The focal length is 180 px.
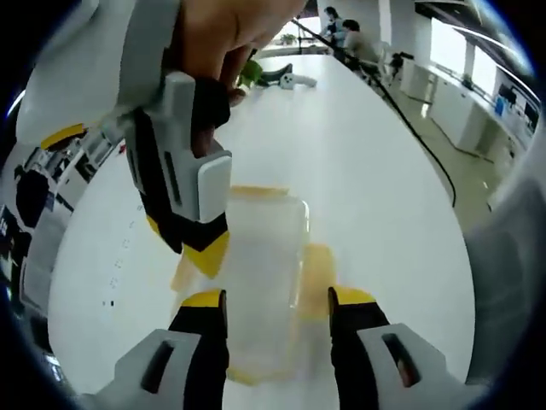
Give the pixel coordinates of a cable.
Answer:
(436, 159)

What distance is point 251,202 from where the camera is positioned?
27.0 centimetres

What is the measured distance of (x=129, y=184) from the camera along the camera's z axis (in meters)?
0.365

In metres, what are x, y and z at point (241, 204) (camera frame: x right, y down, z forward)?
(-0.054, -0.001, 0.270)

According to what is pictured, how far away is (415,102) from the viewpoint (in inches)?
87.93

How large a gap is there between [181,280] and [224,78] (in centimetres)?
23.7

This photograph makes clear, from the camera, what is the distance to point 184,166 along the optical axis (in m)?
0.065

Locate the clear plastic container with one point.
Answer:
(260, 256)

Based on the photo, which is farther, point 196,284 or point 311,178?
point 311,178

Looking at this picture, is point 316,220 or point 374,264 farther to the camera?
point 316,220

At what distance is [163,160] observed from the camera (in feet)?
0.227

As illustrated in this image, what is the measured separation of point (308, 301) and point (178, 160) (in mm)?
183

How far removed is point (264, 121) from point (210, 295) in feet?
1.367

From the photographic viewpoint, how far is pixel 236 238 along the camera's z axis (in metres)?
0.236

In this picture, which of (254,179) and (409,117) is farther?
(409,117)

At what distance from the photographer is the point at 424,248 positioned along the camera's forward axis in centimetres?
18.3

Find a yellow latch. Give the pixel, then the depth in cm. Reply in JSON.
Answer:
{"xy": [316, 269], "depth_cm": 19.8}

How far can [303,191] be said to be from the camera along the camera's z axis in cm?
26.8

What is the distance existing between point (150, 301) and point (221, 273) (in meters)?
0.129

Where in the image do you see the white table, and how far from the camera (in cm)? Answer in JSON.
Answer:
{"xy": [367, 171], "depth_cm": 27.7}

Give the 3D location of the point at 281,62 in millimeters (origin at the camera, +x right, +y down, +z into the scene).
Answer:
(30, -957, 941)
